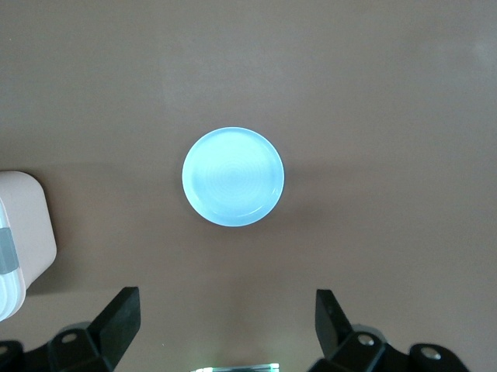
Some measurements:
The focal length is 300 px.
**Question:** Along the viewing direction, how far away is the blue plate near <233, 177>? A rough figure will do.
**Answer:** about 56 centimeters

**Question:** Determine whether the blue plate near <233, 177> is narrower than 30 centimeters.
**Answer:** yes

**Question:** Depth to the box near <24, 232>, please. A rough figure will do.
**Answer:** about 47 centimeters

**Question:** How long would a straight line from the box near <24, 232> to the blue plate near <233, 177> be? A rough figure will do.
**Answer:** about 35 centimeters

